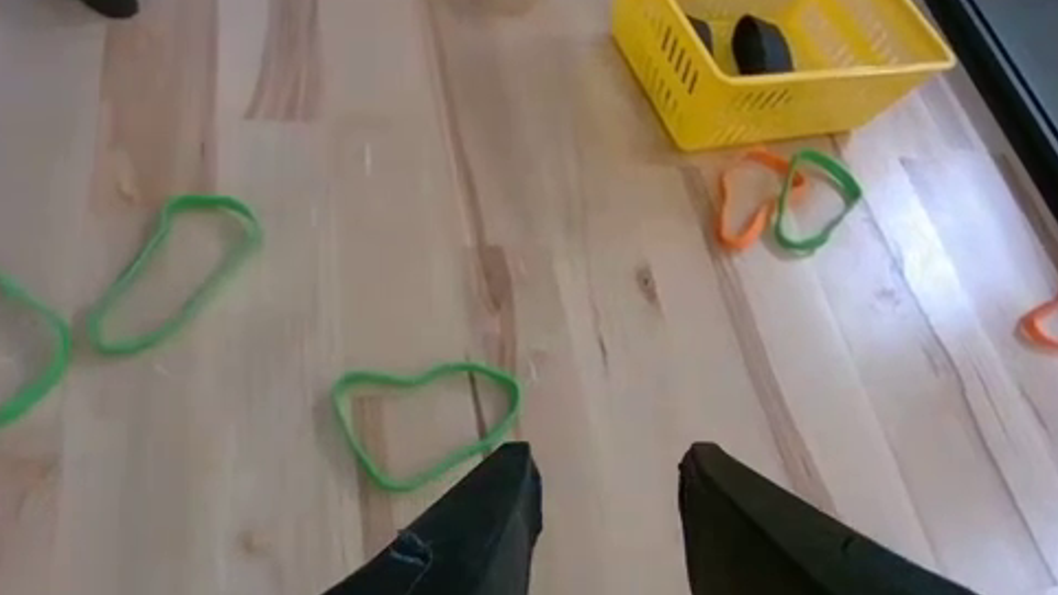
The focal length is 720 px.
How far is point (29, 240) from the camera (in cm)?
24.7
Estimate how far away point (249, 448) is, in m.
0.235
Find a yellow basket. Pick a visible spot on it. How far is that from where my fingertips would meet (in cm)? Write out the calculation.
Where the fingertips would meet: at (621, 477), depth ≈ 10.9 cm
Yellow basket: at (850, 75), depth ≈ 32.8 cm
Forward = object depth - fingertip depth = 32.8 - 10.9 = 21.9 cm
Right of the fingertips ≈ 12.7 cm
Down from the fingertips ≈ -14.8 cm
Straight-line distance = sqrt(forward^2 + right^2 + down^2) = sqrt(21.9^2 + 12.7^2 + (-14.8)^2) = 29.3 cm
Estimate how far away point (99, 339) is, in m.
0.238
